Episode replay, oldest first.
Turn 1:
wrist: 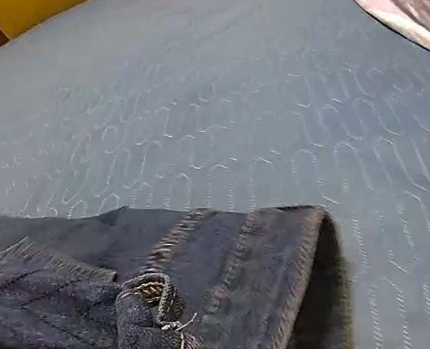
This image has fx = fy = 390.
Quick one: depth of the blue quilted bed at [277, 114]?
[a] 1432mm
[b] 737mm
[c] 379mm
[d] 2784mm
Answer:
[c]
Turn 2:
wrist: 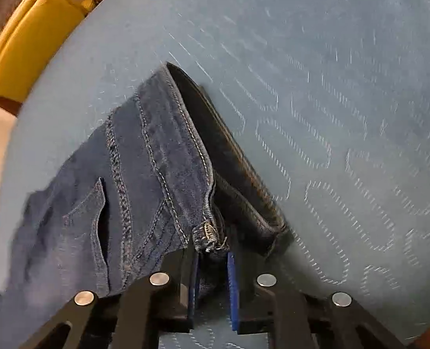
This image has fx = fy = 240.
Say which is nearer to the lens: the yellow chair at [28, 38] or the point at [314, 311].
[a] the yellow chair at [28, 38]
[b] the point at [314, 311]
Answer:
[b]
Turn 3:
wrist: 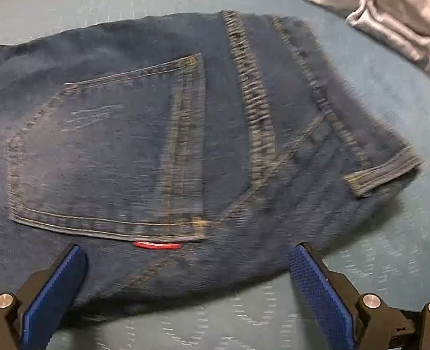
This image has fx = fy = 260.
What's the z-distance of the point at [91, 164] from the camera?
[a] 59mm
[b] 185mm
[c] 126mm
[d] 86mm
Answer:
[c]
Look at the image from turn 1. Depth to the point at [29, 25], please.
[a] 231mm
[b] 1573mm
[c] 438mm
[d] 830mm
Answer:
[b]
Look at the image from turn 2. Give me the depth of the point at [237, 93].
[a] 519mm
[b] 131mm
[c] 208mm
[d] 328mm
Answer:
[c]
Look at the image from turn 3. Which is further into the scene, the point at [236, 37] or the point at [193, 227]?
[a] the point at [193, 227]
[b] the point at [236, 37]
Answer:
[b]
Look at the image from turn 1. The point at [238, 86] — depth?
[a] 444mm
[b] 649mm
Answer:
[a]
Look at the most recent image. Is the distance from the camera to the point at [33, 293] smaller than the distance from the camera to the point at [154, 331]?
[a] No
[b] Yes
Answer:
[b]
